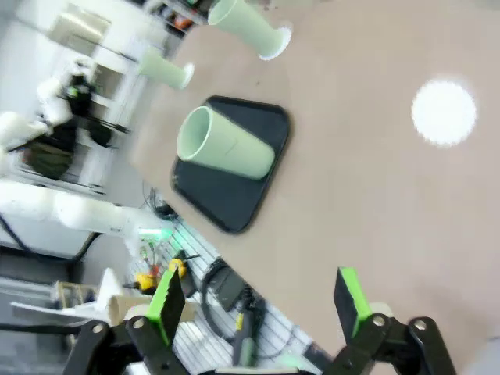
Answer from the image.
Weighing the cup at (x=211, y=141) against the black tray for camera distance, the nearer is the cup.
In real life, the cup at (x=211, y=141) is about 169 millimetres long.
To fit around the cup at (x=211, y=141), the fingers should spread 77 millimetres.
